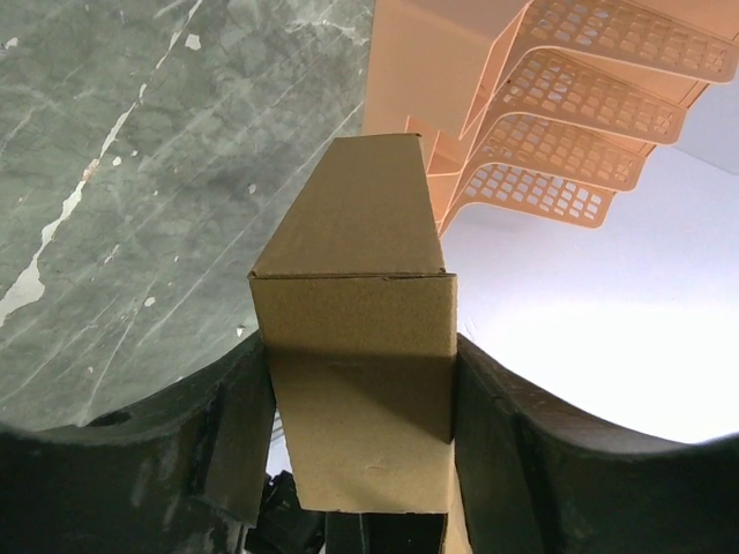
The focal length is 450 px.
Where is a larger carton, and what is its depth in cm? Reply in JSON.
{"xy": [355, 293], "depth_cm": 10.9}
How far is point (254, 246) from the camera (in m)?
0.340
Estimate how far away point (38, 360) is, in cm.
20.5
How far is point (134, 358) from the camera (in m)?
0.274
